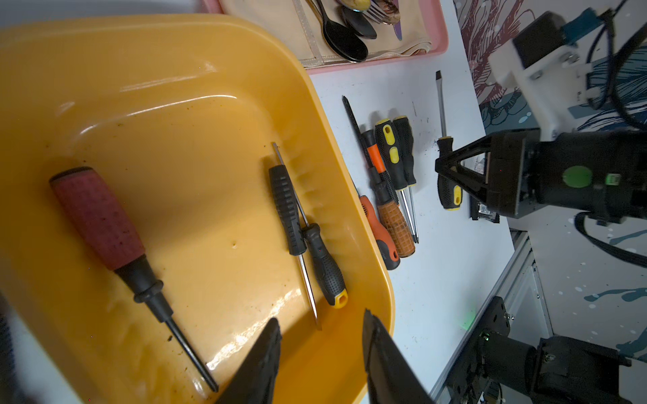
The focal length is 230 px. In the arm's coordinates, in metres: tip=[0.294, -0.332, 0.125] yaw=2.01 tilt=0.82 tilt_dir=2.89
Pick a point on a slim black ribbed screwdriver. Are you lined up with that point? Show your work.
Slim black ribbed screwdriver: at (285, 206)
Spot straight below the gripper: (247, 281)
Error right in the image ≈ 0.024 m
Error up in the image ≈ 0.057 m
Image right, in the arm's axes = (cos(yaw), sin(yaw)) = (cos(2.01), sin(2.01)) = (-0.425, 0.905)
Image up, in the arm's axes = (-sin(yaw), cos(yaw)) = (-0.905, -0.425)
Move = error right · image right + error up · image up = 0.024 · (-0.425, 0.905) + 0.057 · (-0.905, -0.425) = (-0.062, -0.003) m
Target = tip + move = (0.294, -0.332) + (-0.062, -0.003) = (0.232, -0.335) m
Length of the move = √((-0.062)² + (-0.003)²) = 0.062 m
Lined up (within 0.02 m)? 0.062 ≥ 0.02, so no
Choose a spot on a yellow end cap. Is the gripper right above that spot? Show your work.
Yellow end cap: at (342, 300)
Spot straight below the gripper: (247, 281)
Error right in the image ≈ 0.081 m
Error up in the image ≈ -0.021 m
Image right, in the arm's axes = (cos(yaw), sin(yaw)) = (cos(2.01), sin(2.01)) = (-0.425, 0.905)
Image up, in the arm's axes = (-sin(yaw), cos(yaw)) = (-0.905, -0.425)
Move = error right · image right + error up · image up = 0.081 · (-0.425, 0.905) + (-0.021) · (-0.905, -0.425) = (-0.015, 0.082) m
Target = tip + move = (0.294, -0.332) + (-0.015, 0.082) = (0.279, -0.250) m
Length of the move = √((-0.015)² + 0.082²) = 0.083 m
Lined up (within 0.02 m)? 0.083 ≥ 0.02, so no
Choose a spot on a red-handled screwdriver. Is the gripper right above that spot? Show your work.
Red-handled screwdriver: at (98, 216)
Spot straight below the gripper: (247, 281)
Error right in the image ≈ -0.088 m
Error up in the image ≈ 0.045 m
Image right, in the arm's axes = (cos(yaw), sin(yaw)) = (cos(2.01), sin(2.01)) = (-0.425, 0.905)
Image up, in the arm's axes = (-sin(yaw), cos(yaw)) = (-0.905, -0.425)
Move = error right · image right + error up · image up = -0.088 · (-0.425, 0.905) + 0.045 · (-0.905, -0.425) = (-0.003, -0.099) m
Target = tip + move = (0.294, -0.332) + (-0.003, -0.099) = (0.291, -0.431) m
Length of the move = √((-0.003)² + (-0.099)²) = 0.099 m
Lined up (within 0.02 m)? 0.099 ≥ 0.02, so no
